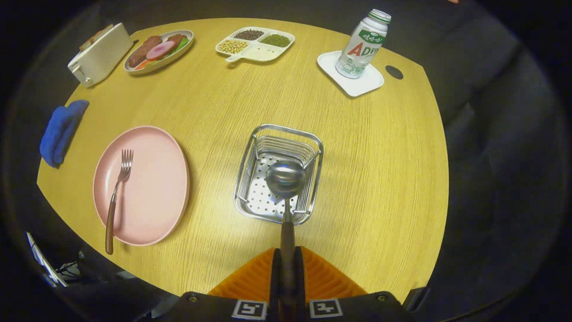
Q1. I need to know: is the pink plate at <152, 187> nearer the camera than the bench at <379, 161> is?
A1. yes

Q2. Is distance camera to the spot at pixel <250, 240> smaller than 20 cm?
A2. no

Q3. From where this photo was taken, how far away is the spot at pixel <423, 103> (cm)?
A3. around 37.4 cm

